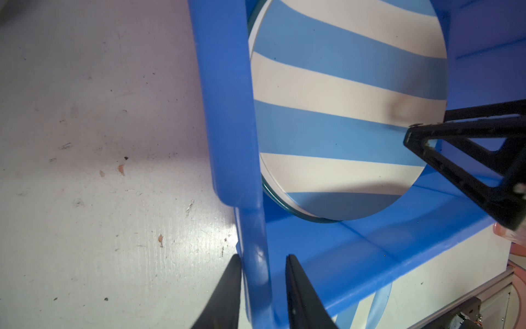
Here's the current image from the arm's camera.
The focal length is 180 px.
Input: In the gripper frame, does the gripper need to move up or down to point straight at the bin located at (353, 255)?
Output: Down.
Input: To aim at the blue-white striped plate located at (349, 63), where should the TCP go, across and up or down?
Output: Right 0.072 m, then up 0.087 m.
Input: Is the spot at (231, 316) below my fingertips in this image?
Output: Yes.
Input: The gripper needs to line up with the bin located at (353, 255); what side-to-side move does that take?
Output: Right 0.069 m.
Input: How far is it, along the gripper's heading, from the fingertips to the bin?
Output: 0.032 m.
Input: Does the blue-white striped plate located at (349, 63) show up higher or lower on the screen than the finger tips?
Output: Higher.
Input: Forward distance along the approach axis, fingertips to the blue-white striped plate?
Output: 0.105 m.
